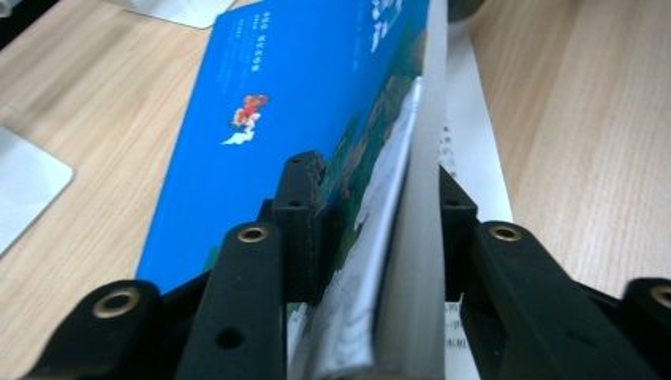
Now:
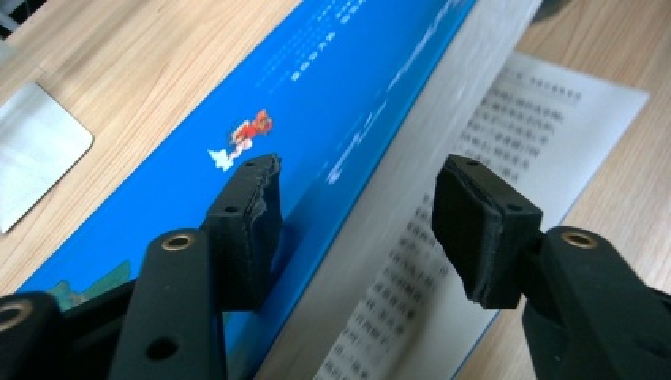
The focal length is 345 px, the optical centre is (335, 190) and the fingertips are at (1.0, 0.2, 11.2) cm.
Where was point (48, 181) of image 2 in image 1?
[26, 219]
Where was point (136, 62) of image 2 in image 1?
[113, 97]
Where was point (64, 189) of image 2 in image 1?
[46, 223]
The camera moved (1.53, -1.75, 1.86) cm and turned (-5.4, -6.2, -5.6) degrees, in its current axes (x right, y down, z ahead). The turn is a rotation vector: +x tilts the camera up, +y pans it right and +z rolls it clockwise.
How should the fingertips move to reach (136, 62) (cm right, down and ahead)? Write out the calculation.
Match in image 1: (113, 97)
Lens distortion: small
Without the rotation = (113, 97) rotated by (5.4, 6.2, 5.6) degrees = (168, 49)
Shift in x = 168 - 136 = 32 px
Pixels from centre = 168 - 335 = -167 px
Depth = (focal length * move right - pixels from centre * move ahead) / shift = (345 * 1.53 - (-167) * 1.86) / 32 = (527.85 - (-310.62)) / 32 = 838.47 / 32 = 26.2 cm
Right of the camera ~ -15.3 cm
Down from the camera ~ -9.8 cm
Offset = (right, down, depth) - fingertips = (-15.3, -9.8, 26.2) - (1.0, 0.2, 11.2) = (-16.3, -10.0, 15.0) cm
Is that point where the fingertips would close? no
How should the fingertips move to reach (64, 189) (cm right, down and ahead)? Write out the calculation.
Match in image 1: (46, 223)
Lens distortion: small
Without the rotation = (46, 223) rotated by (5.4, 6.2, 5.6) degrees = (104, 165)
Shift in x = 104 - 64 = 40 px
Pixels from centre = 104 - 335 = -231 px
Depth = (focal length * move right - pixels from centre * move ahead) / shift = (345 * 1.53 - (-231) * 1.86) / 40 = (527.85 - (-429.66)) / 40 = 957.51 / 40 = 23.9 cm
Right of the camera ~ -19.1 cm
Down from the camera ~ -0.1 cm
Offset = (right, down, depth) - fingertips = (-19.1, -0.1, 23.9) - (1.0, 0.2, 11.2) = (-20.1, -0.3, 12.7) cm
Is that point where the fingertips would close? no
